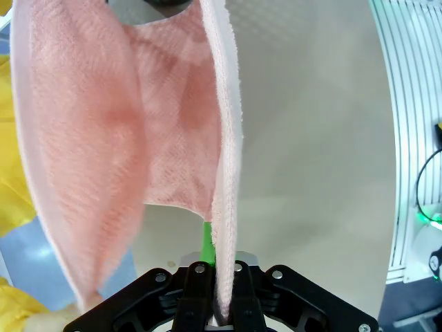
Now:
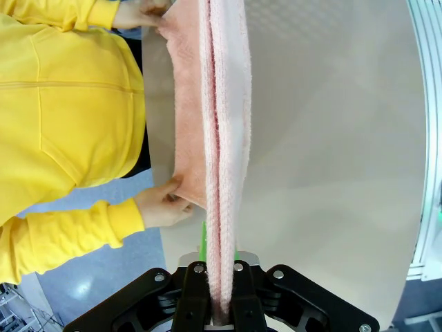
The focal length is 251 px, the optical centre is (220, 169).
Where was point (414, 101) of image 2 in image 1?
[381, 102]
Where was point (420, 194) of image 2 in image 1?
[393, 196]
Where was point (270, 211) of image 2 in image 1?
[238, 221]
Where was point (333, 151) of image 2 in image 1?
[298, 157]
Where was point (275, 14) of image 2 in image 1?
[237, 25]
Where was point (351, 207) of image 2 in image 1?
[320, 213]
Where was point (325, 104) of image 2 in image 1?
[288, 111]
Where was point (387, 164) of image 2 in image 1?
[355, 168]
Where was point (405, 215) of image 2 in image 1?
[379, 218]
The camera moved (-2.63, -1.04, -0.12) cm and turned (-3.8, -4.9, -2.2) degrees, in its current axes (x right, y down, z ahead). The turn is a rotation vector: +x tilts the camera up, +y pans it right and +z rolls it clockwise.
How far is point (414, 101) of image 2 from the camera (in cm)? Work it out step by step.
Match in image 1: (381, 102)
Lens distortion: too large to triangulate
Depth by eye ≈ 37.0 cm
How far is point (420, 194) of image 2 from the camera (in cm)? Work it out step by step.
Match in image 1: (393, 196)
Lens distortion: too large to triangulate
Depth by eye ≈ 39.7 cm
